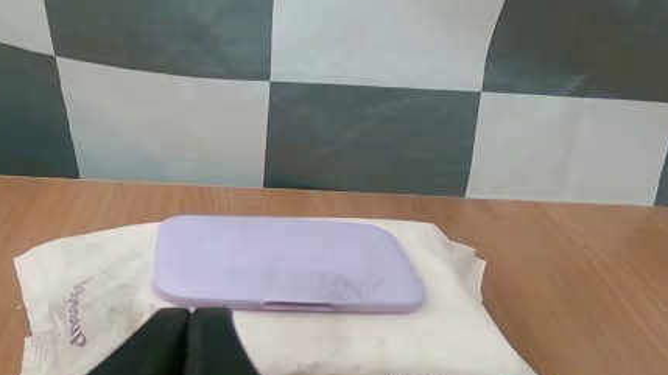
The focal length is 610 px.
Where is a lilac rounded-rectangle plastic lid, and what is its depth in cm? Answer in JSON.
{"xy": [217, 262], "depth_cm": 25.3}
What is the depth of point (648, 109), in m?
0.444
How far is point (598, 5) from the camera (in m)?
0.400
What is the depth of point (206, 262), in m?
0.252
